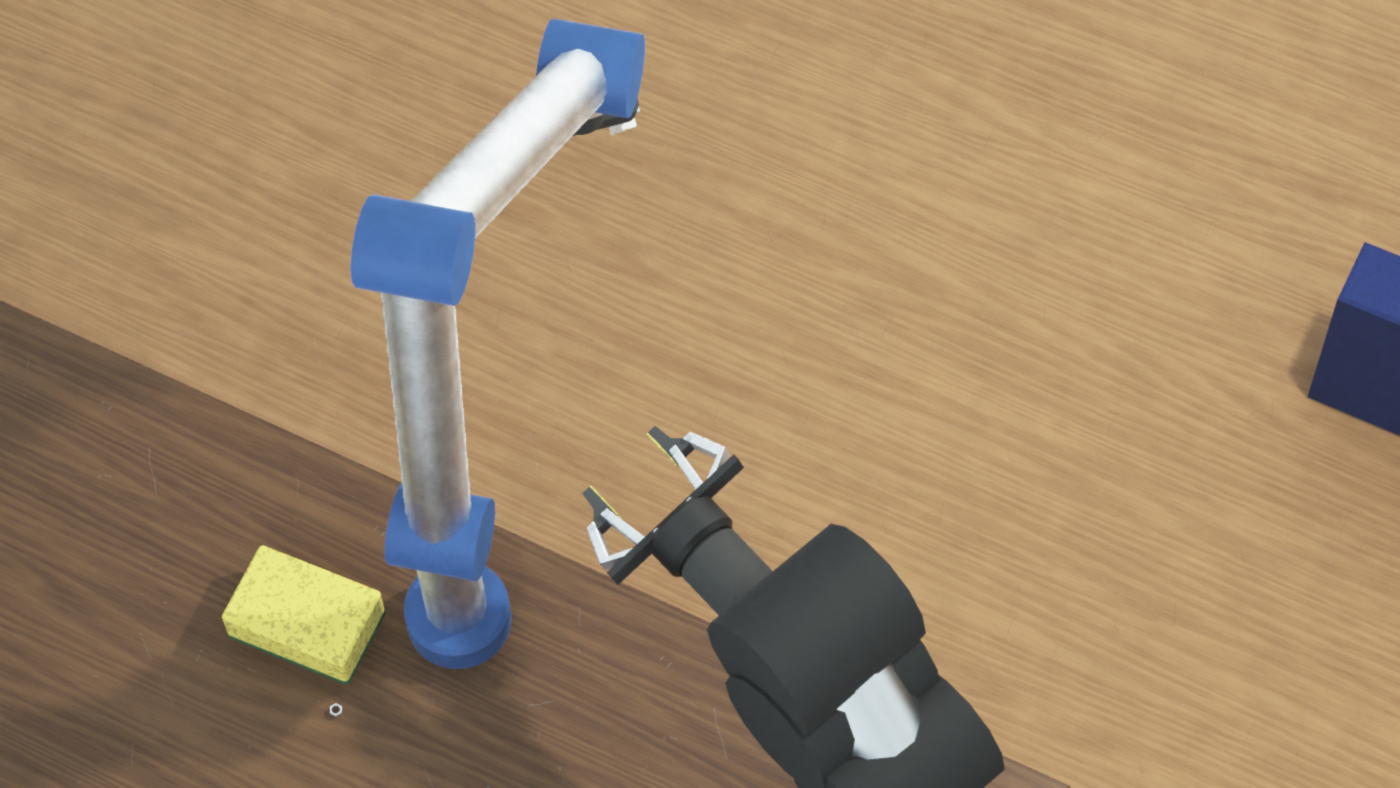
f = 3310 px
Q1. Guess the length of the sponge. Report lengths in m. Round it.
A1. 0.1 m

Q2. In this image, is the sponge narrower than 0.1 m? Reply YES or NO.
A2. YES

